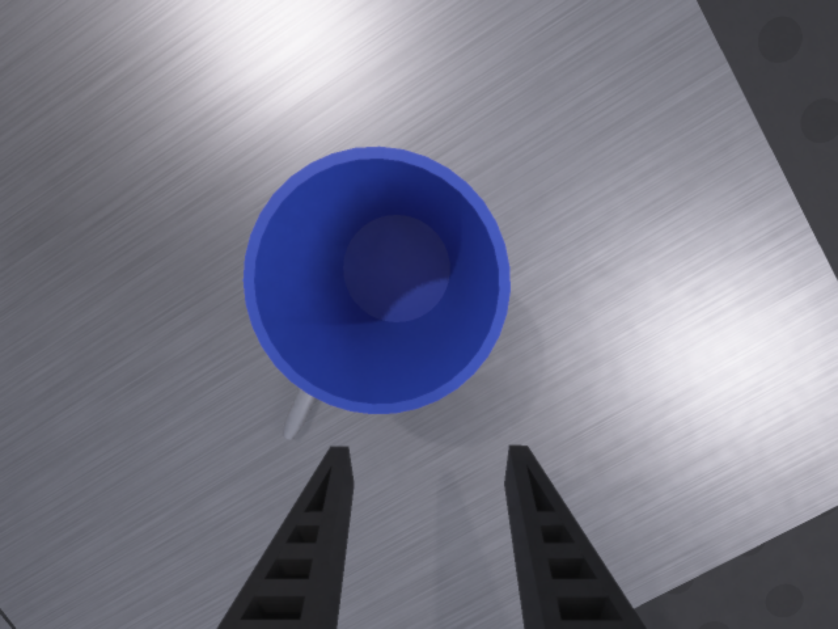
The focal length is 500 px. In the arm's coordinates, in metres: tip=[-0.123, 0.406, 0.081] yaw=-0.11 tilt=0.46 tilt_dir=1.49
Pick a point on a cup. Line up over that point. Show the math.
Cup: pixel (376, 281)
Spot straight below the gripper: (430, 374)
Offset right in the picture: about -0.022 m
Offset up in the picture: about 0.042 m
Picture right, in the arm's axes = (cos(yaw), sin(yaw)) = (cos(-0.11), sin(-0.11)) = (0.994, -0.110)
Picture up, in the arm's axes = (-sin(yaw), cos(yaw)) = (0.110, 0.994)
Move = offset right * picture right + offset up * picture up = -0.022 * (0.994, -0.110) + 0.042 * (0.110, 0.994) = (-0.017, 0.044) m
New position = tip + move = (-0.123, 0.406) + (-0.017, 0.044) = (-0.140, 0.450) m
Length of the move = sqrt((-0.017)^2 + 0.044^2) = 0.047 m
Lined up before the move (within 0.02 m)? 0.047 >= 0.02, so no
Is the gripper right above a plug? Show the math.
Plug: pixel (297, 414)
Spot straight below the gripper: (430, 374)
Offset right in the picture: about -0.057 m
Offset up in the picture: about -0.014 m
Picture right, in the arm's axes = (cos(yaw), sin(yaw)) = (cos(-0.11), sin(-0.11)) = (0.994, -0.110)
Picture up, in the arm's axes = (-sin(yaw), cos(yaw)) = (0.110, 0.994)
Move = offset right * picture right + offset up * picture up = -0.057 * (0.994, -0.110) + (-0.014) * (0.110, 0.994) = (-0.058, -0.008) m
New position = tip + move = (-0.123, 0.406) + (-0.058, -0.008) = (-0.181, 0.398) m
Length of the move = sqrt((-0.058)^2 + (-0.008)^2) = 0.059 m
Lined up (within 0.02 m)? 0.059 >= 0.02, so no
